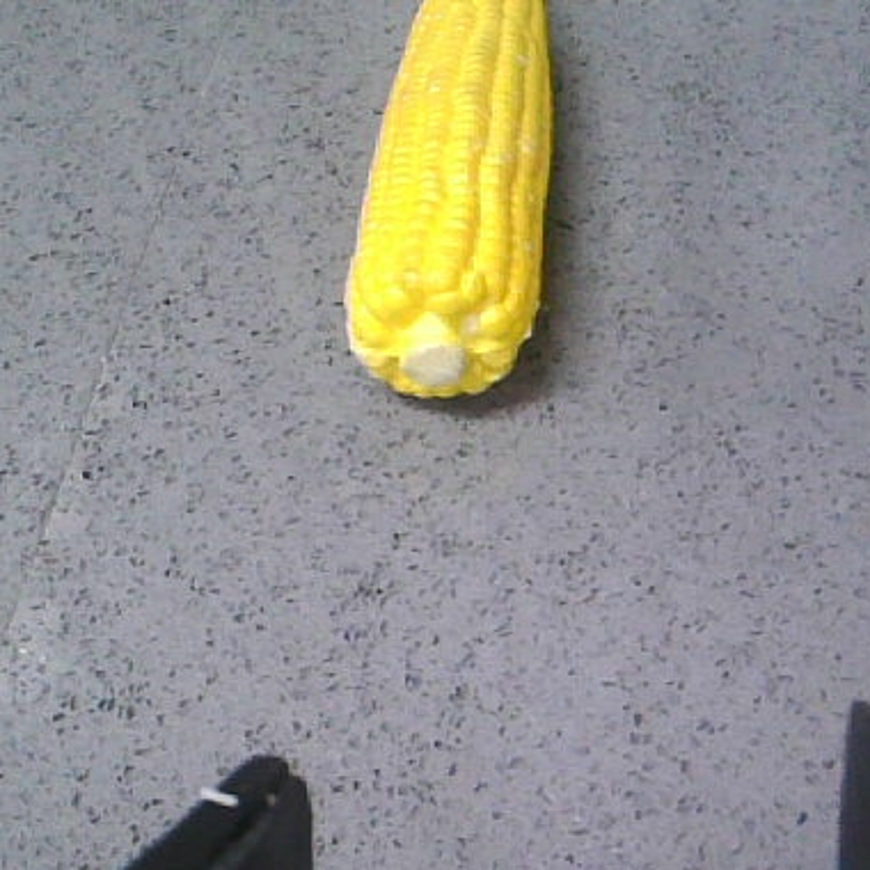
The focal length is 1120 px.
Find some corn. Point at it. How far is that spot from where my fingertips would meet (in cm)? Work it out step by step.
Where the fingertips would meet: at (589, 832), depth ~ 11.7 cm
Corn: at (447, 257), depth ~ 26.8 cm
Forward = object depth - fingertip depth = 26.8 - 11.7 = 15.1 cm
Right of the fingertips ~ -3.0 cm
Down from the fingertips ~ -9.5 cm
Straight-line distance = sqrt(forward**2 + right**2 + down**2) = sqrt(15.1**2 + (-3.0)**2 + (-9.5)**2) = 18.1 cm
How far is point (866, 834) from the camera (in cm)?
11.0
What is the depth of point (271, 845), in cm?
10.1
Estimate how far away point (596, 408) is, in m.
0.30
